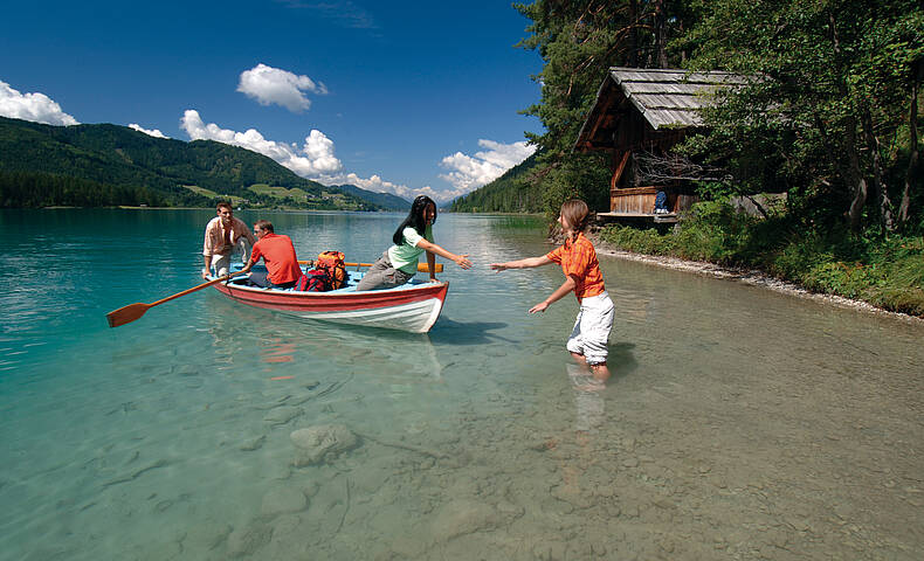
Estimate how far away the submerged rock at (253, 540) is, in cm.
296.7
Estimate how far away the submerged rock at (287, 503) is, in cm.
334.8
